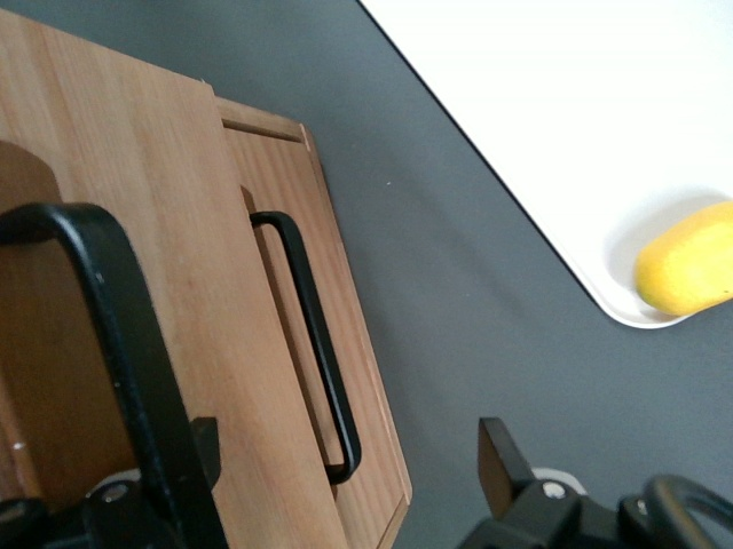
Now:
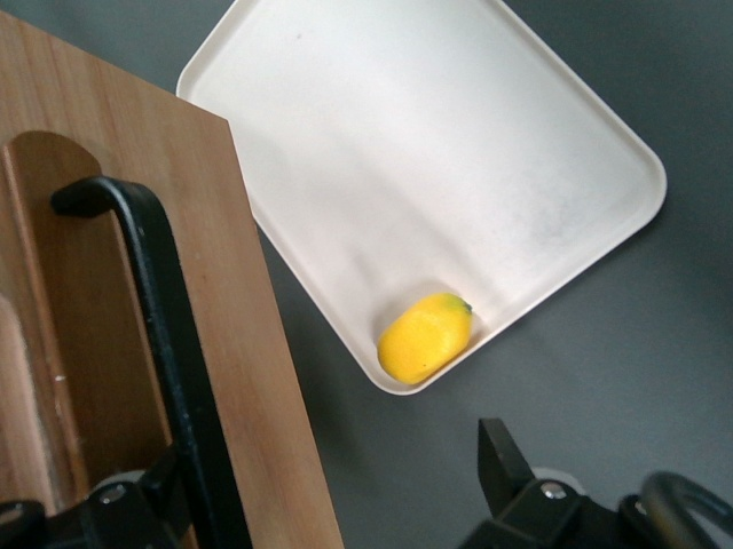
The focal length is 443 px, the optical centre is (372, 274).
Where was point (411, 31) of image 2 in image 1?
out of view
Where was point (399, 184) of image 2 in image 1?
[666, 58]
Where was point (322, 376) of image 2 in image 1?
[522, 306]
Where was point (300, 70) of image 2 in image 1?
out of view
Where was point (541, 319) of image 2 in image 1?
out of view
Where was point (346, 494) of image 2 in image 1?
[543, 440]
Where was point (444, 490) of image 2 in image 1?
[682, 437]
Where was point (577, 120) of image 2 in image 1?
out of view
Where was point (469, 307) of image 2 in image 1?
out of view
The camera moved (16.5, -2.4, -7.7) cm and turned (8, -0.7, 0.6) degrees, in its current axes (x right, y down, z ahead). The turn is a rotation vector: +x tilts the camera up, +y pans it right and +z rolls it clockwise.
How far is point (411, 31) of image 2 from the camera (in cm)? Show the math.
Same point in image 1: out of view, so can't triangulate
Depth by eye ≈ 35.6 cm
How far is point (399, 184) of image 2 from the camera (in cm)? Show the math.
Same point in image 1: (666, 58)
Lens distortion: small
Without the rotation = (666, 58) rotated by (-8, 0.7, -0.6) degrees = (655, 126)
Parallax in x = 655 − 399 = 256 px
Pixels from centre = 655 − 372 = 283 px
Depth = (focal length × move right − pixels from centre × move ahead) ÷ parallax = (443 × 16.5 − 283 × (-7.7)) ÷ 256 = (7309.5 − (-2179.1)) ÷ 256 = 9488.6 ÷ 256 = 37.1 cm
